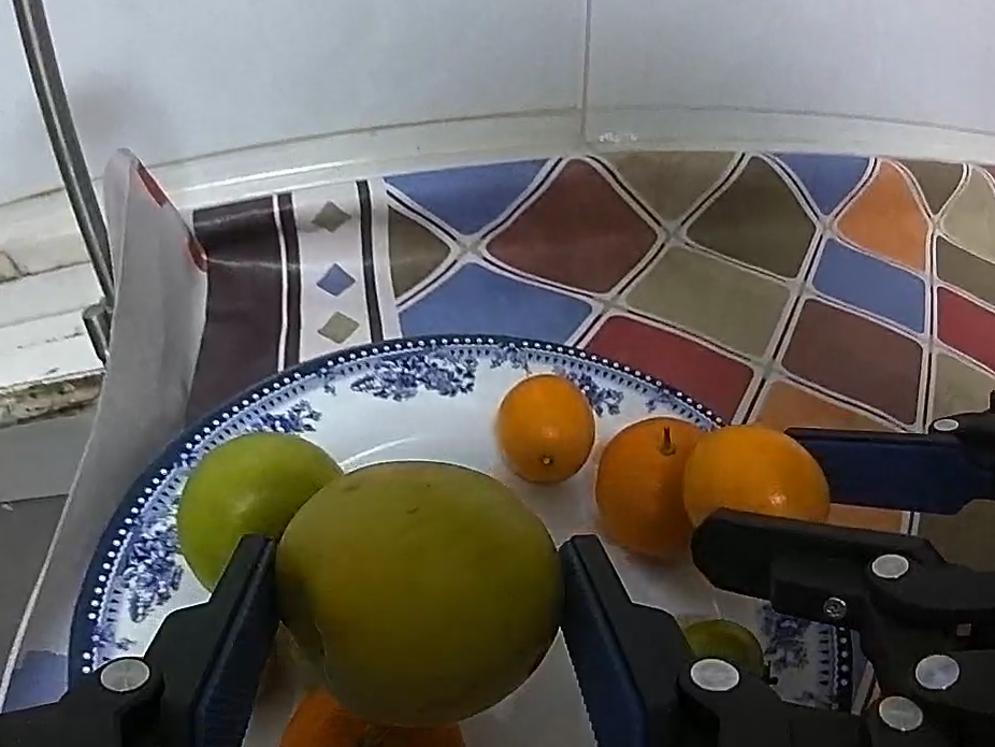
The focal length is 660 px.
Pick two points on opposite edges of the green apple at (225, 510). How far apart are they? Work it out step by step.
Physical size ≈ 4.4 cm
Edges: (181, 554), (302, 437)
Size in the image = sqrt((302 - 181)^2 + (554 - 437)^2) = 168 px
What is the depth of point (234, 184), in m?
0.297
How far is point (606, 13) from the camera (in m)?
0.280
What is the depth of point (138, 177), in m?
0.234
